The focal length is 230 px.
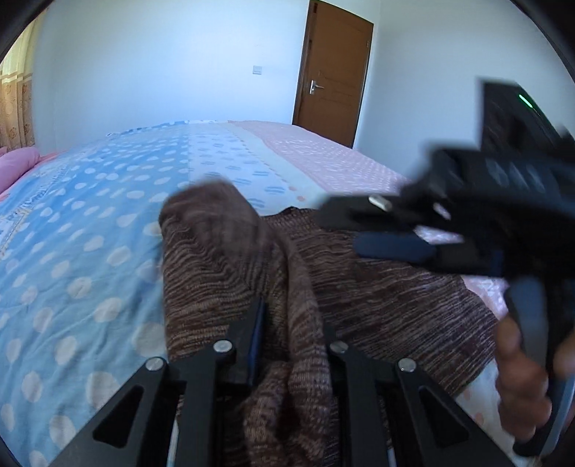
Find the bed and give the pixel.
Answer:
(85,225)

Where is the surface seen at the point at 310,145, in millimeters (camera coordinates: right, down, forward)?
(74, -284, 681)

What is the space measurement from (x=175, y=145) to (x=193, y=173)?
27.2 cm

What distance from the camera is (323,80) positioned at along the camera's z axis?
1.879 meters

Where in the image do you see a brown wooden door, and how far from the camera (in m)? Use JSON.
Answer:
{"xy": [333, 70], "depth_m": 1.849}

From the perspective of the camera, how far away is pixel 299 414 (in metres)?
0.059

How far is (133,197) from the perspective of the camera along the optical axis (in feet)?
0.908

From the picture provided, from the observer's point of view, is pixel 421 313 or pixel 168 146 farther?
pixel 168 146

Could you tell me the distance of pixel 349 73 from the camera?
1930 mm

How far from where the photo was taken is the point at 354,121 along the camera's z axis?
2283 millimetres

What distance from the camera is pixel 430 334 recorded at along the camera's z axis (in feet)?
0.448

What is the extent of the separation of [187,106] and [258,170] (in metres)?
1.667

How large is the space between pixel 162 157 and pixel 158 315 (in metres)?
0.427

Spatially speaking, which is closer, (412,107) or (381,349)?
(381,349)

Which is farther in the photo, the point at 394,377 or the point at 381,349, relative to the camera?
the point at 381,349

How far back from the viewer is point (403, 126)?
190.0cm

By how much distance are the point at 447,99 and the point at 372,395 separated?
7.574ft

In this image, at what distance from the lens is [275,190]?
0.339 metres

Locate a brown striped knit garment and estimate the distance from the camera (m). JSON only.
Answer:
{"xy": [380, 291], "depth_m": 0.171}

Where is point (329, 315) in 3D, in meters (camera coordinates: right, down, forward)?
(0.029, 0.056, 0.145)
